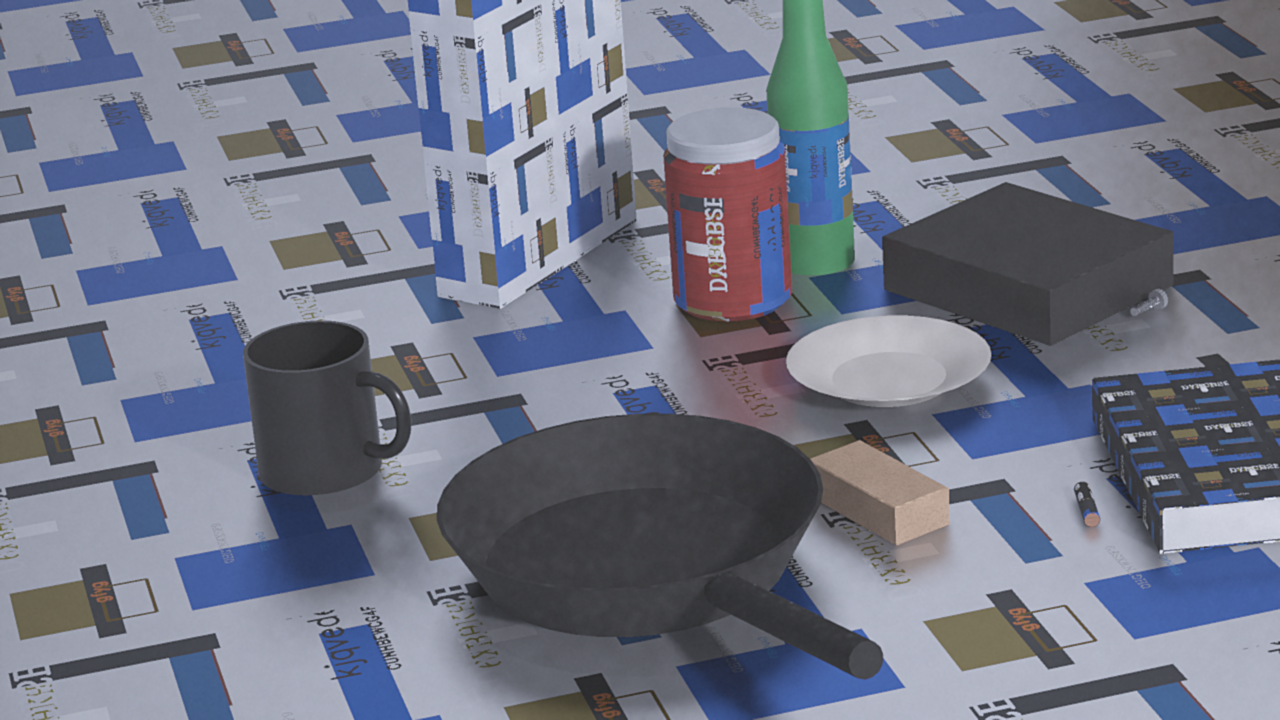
- farther from camera (pixel (x=111, y=717) vs the plate at pixel (x=888, y=359)): The plate at pixel (x=888, y=359)
- depth at the bolt at pixel (x=1153, y=301): 2.3 meters
- the box at pixel (x=1028, y=262)–the bolt at pixel (x=1153, y=301) distance: 0.1 meters
- depth at the box at pixel (x=1028, y=262): 2.3 meters
- the jar at pixel (x=727, y=214) depth estimate: 2.3 meters
